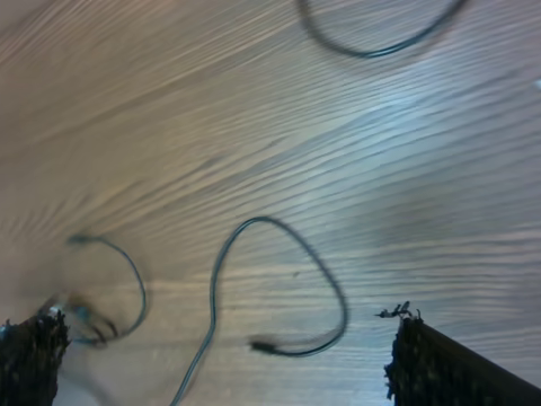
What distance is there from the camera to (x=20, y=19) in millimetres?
455

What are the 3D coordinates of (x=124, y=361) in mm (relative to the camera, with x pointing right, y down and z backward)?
(-183, 199, -442)

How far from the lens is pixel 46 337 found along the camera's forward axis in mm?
81

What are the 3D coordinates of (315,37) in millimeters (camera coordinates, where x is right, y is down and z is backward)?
(40, -153, -344)

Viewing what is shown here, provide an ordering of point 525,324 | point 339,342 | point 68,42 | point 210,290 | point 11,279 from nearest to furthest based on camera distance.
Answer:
point 525,324 → point 339,342 → point 210,290 → point 68,42 → point 11,279

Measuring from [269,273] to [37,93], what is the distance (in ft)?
1.269

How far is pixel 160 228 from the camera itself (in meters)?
0.411

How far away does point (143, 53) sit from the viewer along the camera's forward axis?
0.401 metres

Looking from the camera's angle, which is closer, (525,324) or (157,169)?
(525,324)

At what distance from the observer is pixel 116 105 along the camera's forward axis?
41.7 centimetres

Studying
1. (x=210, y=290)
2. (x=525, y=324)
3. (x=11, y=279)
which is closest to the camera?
(x=525, y=324)

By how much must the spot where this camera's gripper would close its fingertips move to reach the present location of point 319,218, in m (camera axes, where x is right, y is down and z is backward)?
(0.056, -0.020, -0.261)

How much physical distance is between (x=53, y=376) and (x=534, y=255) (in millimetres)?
340

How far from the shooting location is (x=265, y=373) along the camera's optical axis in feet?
1.261

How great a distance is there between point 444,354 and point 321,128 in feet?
0.944

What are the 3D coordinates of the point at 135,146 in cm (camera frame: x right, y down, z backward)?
(-15.8, -6.6, -41.3)

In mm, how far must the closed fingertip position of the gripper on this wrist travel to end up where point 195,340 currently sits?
344

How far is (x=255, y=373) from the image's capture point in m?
0.388

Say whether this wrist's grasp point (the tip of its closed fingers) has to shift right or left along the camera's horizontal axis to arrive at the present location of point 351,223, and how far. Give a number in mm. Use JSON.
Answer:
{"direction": "right", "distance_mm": 83}

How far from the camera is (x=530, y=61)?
29.8 cm

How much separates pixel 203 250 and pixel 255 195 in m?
0.086

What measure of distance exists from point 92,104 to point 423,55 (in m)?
0.362

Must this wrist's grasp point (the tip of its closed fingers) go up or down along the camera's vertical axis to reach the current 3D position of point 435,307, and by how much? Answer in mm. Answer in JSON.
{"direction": "down", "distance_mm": 56}

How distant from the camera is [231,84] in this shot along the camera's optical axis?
0.372 metres

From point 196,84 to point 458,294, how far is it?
0.318 meters

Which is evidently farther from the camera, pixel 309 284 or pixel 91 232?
pixel 91 232

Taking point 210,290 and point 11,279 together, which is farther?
point 11,279
